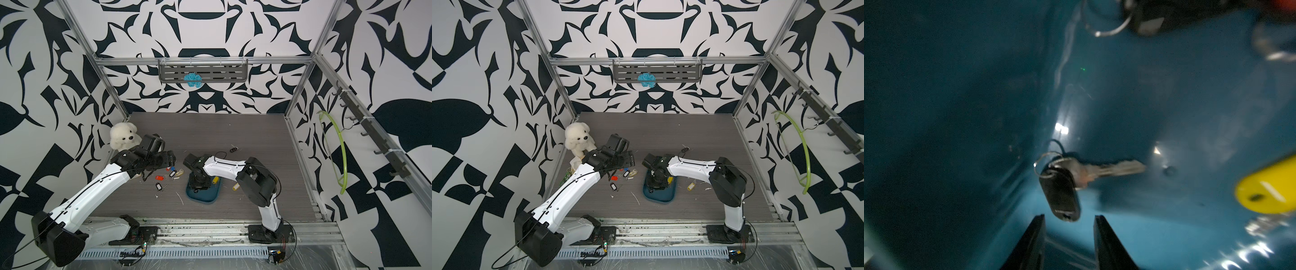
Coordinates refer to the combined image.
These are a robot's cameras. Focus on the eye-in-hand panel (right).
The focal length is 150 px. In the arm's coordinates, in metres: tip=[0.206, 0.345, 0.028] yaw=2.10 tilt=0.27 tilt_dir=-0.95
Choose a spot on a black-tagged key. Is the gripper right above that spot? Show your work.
Black-tagged key: pixel (1060, 194)
Spot straight below the gripper: (1077, 211)
Offset right in the image ≈ -0.011 m
Offset up in the image ≈ 0.012 m
Image right, in the arm's axes = (cos(yaw), sin(yaw)) = (cos(2.10), sin(2.10)) = (-0.505, 0.863)
Image up, in the arm's axes = (-sin(yaw), cos(yaw)) = (-0.863, -0.505)
Move = offset right · image right + offset up · image up = -0.011 · (-0.505, 0.863) + 0.012 · (-0.863, -0.505) = (-0.005, -0.016) m
New position = tip + move = (0.206, 0.345) + (-0.005, -0.016) = (0.201, 0.329) m
Distance to move = √((-0.005)² + (-0.016)²) = 0.017 m
Lined up (within 0.02 m)? 0.017 < 0.02, so yes
